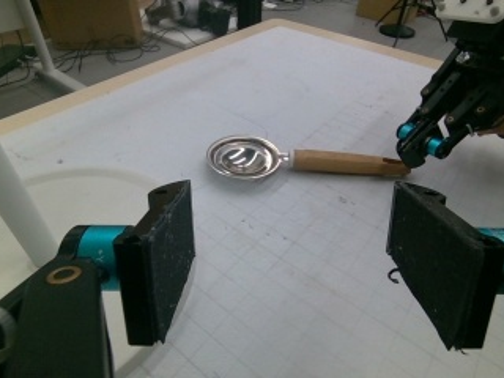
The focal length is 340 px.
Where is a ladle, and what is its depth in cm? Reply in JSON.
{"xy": [244, 158], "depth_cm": 33.8}
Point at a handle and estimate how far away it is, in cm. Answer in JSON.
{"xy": [312, 161], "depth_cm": 33.1}
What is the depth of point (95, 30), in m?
2.086
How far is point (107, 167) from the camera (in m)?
0.337
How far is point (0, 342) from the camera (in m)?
0.058
